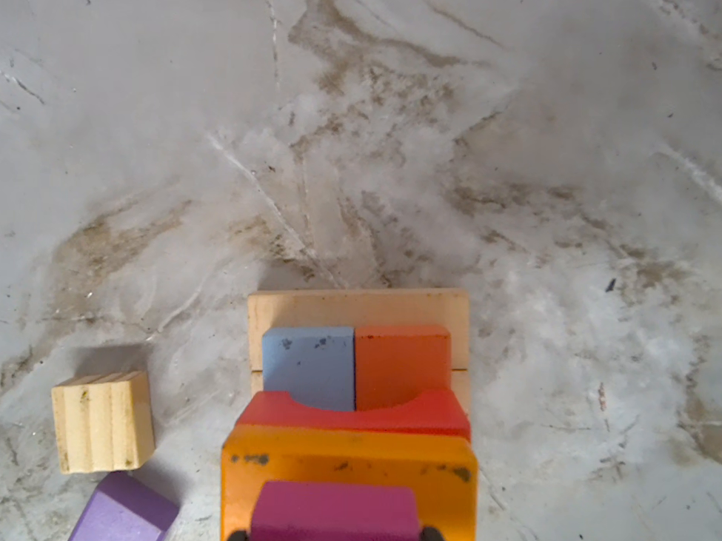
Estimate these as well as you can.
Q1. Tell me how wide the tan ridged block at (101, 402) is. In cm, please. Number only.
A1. 3

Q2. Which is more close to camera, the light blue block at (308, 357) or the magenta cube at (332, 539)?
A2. magenta cube

